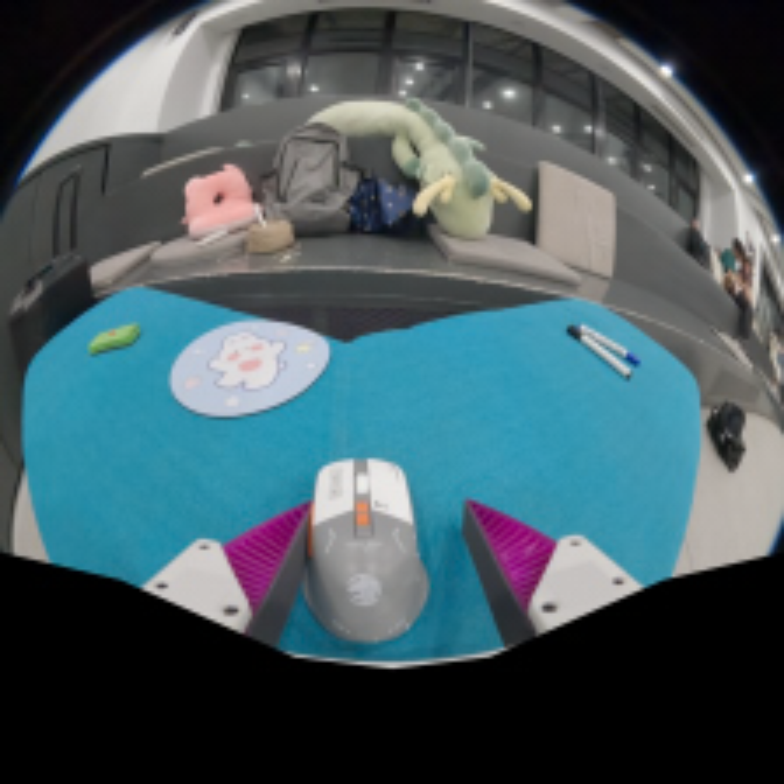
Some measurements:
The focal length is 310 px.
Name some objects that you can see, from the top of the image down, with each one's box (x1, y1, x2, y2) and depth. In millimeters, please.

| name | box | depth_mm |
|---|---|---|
| green dragon plush toy | [308, 98, 532, 238] | 758 |
| gray backpack | [262, 122, 360, 234] | 814 |
| gray cushion | [536, 161, 616, 276] | 988 |
| pink pillow | [182, 164, 256, 238] | 856 |
| dark blue bag | [350, 175, 420, 234] | 907 |
| beige pouch | [245, 220, 294, 256] | 722 |
| gray cushion | [427, 224, 581, 287] | 825 |
| gray cushion | [150, 228, 248, 266] | 702 |
| round mouse pad | [172, 318, 329, 416] | 319 |

